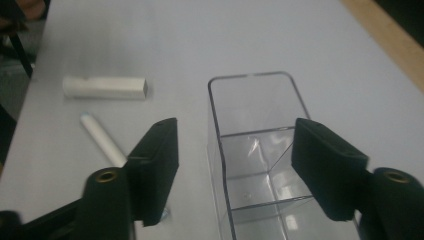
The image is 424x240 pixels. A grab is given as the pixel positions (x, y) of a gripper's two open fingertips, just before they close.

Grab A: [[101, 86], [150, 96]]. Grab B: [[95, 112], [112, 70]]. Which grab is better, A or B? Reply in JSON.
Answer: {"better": "B", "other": "finger_hits_object"}

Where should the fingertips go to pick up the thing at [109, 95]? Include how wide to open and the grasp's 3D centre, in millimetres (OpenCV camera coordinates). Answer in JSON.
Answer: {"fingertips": [[105, 112], [112, 72]], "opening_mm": 61, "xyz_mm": [-124, -34, 261]}

